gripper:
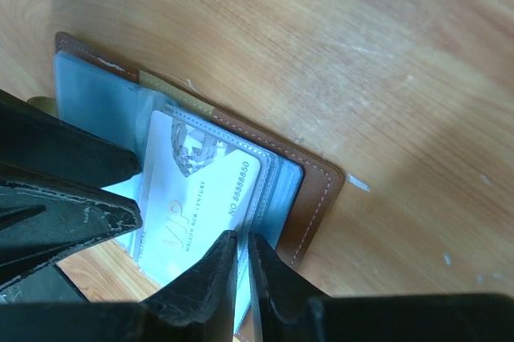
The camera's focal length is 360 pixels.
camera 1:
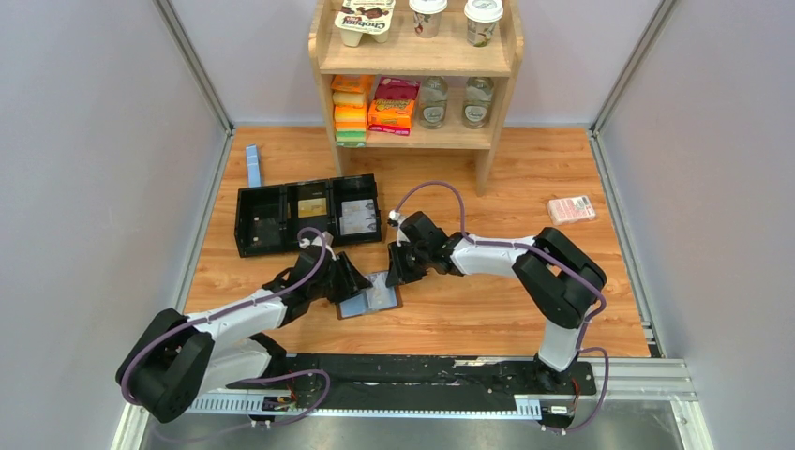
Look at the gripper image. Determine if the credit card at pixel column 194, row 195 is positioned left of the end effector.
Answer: yes
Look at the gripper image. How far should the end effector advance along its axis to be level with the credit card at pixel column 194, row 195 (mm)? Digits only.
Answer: 19
